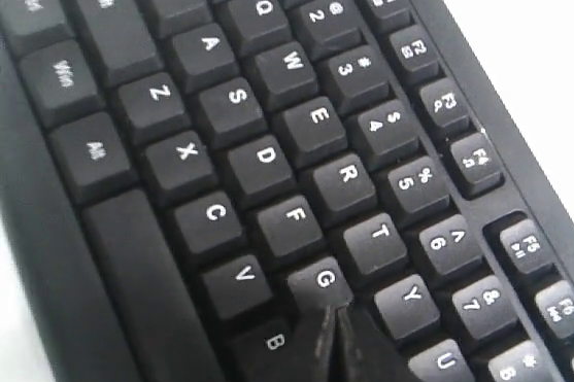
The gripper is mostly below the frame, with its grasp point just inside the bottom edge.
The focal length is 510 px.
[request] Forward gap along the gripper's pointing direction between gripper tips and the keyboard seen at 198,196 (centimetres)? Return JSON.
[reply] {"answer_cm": 3.1}
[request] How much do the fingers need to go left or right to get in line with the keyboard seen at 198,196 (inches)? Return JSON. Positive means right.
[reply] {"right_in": -1.4}
